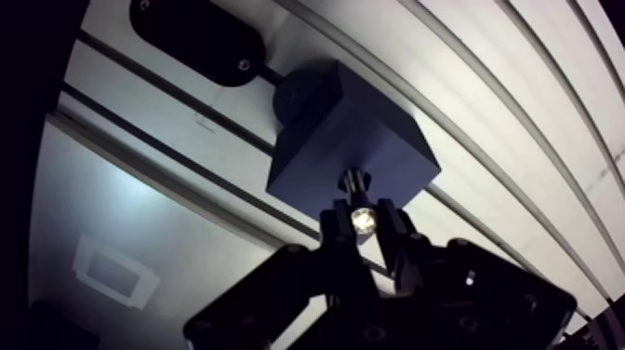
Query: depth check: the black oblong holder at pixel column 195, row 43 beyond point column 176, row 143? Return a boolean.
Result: False
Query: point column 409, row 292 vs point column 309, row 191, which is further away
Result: Point column 309, row 191.
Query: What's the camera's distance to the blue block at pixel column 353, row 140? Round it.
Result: 0.19 metres.
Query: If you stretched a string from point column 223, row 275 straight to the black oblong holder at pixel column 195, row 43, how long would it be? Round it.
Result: 0.22 metres.
